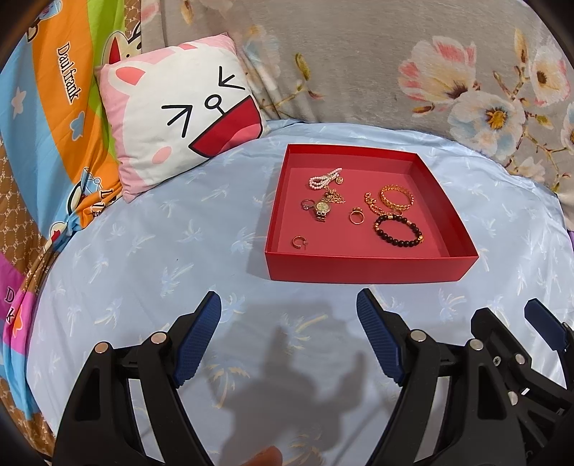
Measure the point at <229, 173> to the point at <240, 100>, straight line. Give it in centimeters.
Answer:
17.6 cm
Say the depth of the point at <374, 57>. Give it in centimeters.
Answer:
32.3 cm
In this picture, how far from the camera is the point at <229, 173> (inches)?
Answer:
15.4 in
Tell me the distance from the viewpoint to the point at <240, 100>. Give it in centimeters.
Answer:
40.8 cm
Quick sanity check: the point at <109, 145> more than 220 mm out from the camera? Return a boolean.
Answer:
true
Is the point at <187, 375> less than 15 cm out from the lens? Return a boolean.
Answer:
true
